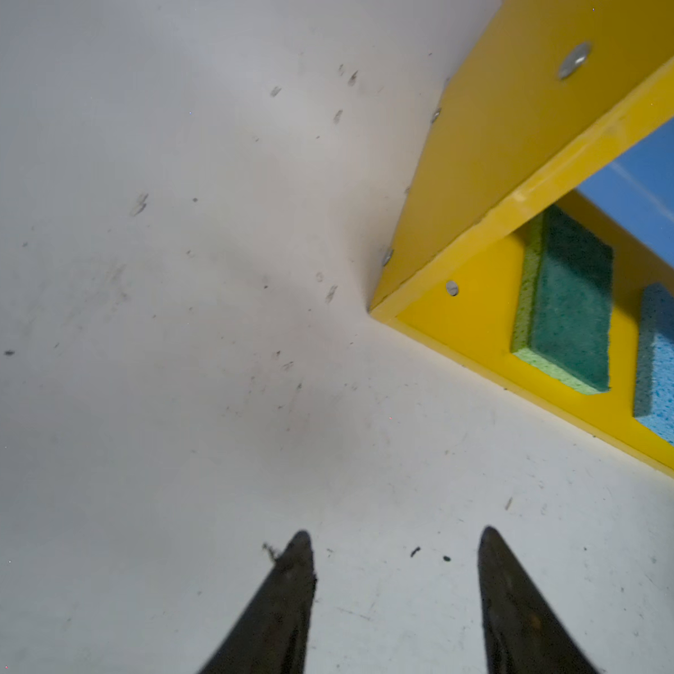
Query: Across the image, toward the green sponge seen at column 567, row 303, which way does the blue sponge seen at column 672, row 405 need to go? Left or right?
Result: left
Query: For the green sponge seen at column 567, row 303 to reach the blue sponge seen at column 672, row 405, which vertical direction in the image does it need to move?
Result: down
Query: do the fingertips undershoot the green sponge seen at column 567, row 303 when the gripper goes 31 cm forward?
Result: no
